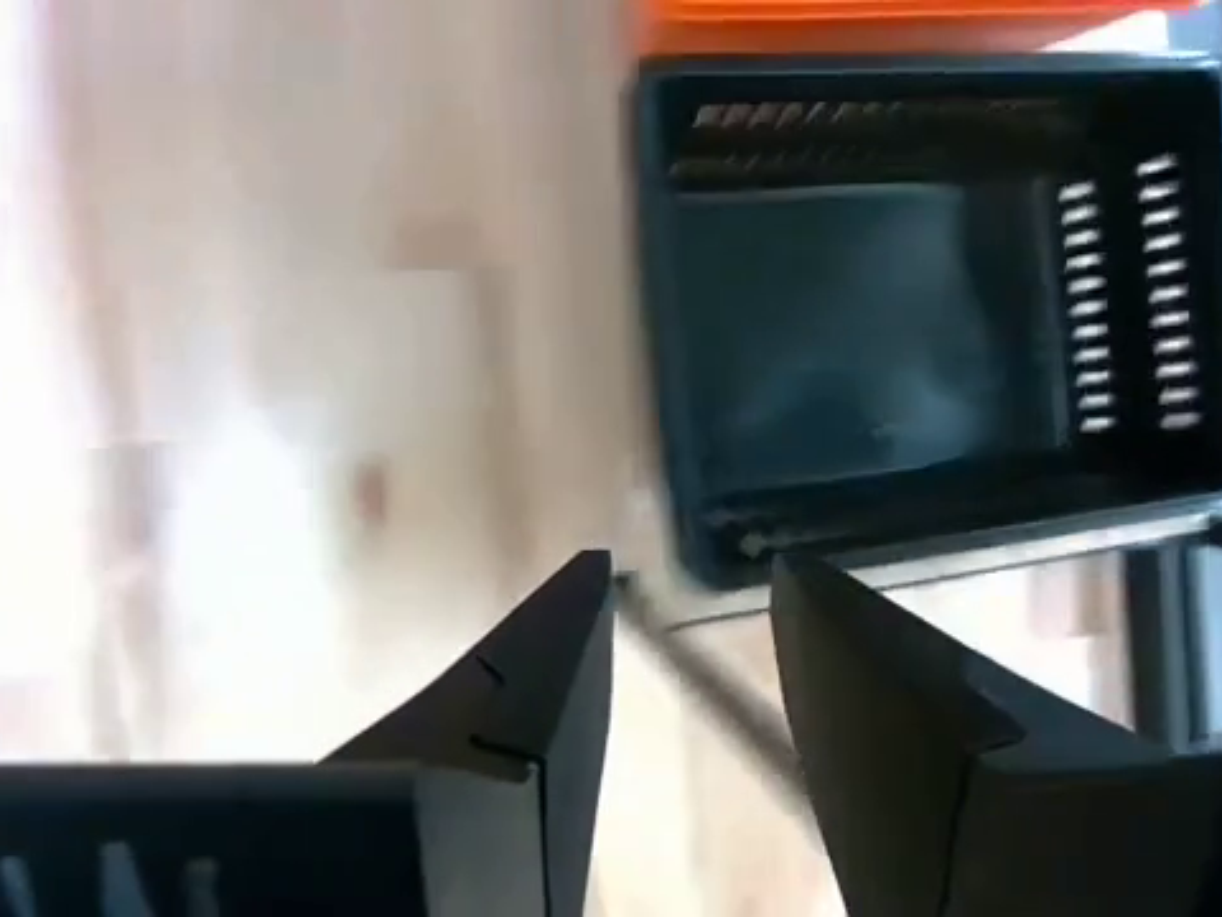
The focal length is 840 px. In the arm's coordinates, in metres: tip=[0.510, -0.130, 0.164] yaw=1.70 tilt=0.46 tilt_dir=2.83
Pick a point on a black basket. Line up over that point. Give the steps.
Black basket: pixel (943, 332)
Spot straight below the gripper: (554, 542)
Offset right in the image ≈ 0.123 m
Offset up in the image ≈ 0.068 m
Image right, in the arm's axes = (cos(yaw), sin(yaw)) = (cos(1.70), sin(1.70)) = (-0.129, 0.992)
Image up, in the arm's axes = (-sin(yaw), cos(yaw)) = (-0.992, -0.129)
Move = offset right × image right + offset up × image up = 0.123 × (-0.129, 0.992) + 0.068 × (-0.992, -0.129) = (-0.083, 0.113) m
New position = tip + move = (0.510, -0.130) + (-0.083, 0.113) = (0.427, -0.017) m
Distance to move = √((-0.083)² + 0.113²) = 0.140 m
Lined up to begin with (within 0.02 m)? 0.140 ≥ 0.02, so no
